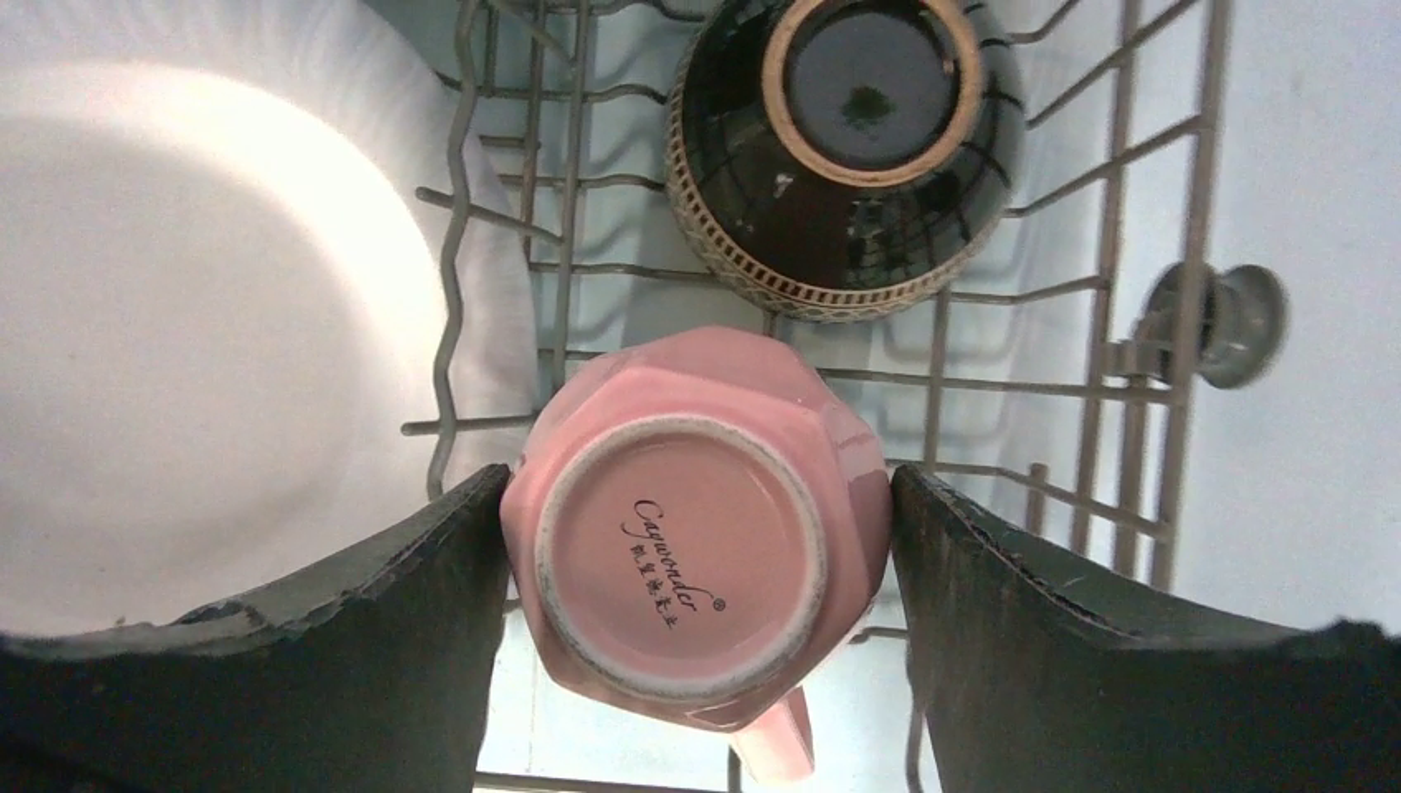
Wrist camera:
Input: What horizontal direction, left or right, takes the brown bowl located at [843, 199] to the white plate located at [199, 331] in this picture?
Output: left
Input: In this wrist-camera shot, is the white plate located at [199, 331] to the right or the left of the pink mug?
Output: left
Input: Is the pink mug broader than 3 centimetres?
Output: yes
